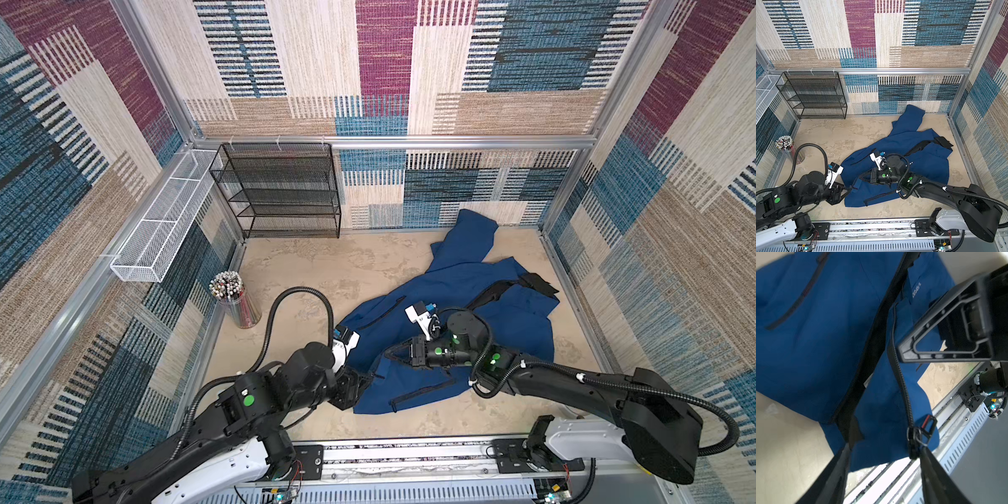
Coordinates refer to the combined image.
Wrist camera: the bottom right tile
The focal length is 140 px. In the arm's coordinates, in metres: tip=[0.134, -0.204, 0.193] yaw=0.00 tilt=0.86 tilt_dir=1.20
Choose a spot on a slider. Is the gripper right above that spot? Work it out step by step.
Slider: at (914, 439)
Spot straight below the gripper: (843, 436)
Offset right in the picture: about 0.019 m
Offset up in the picture: about 0.009 m, after correcting for the viewing angle (in raw pixels, the point is below the landing spot)
Picture right, in the arm's axes = (cos(yaw), sin(yaw)) = (cos(0.00), sin(0.00)) = (1.000, 0.000)
Picture up, in the arm's axes = (-sin(yaw), cos(yaw)) = (0.000, 1.000)
Move = offset right * picture right + offset up * picture up = 0.019 * (1.000, 0.000) + 0.009 * (0.000, 1.000) = (0.019, 0.009) m
New position = tip + move = (0.134, -0.204) + (0.019, 0.009) = (0.153, -0.195) m
Distance to move = sqrt(0.019^2 + 0.009^2) = 0.021 m
Lined up (within 0.02 m)? 0.021 >= 0.02, so no
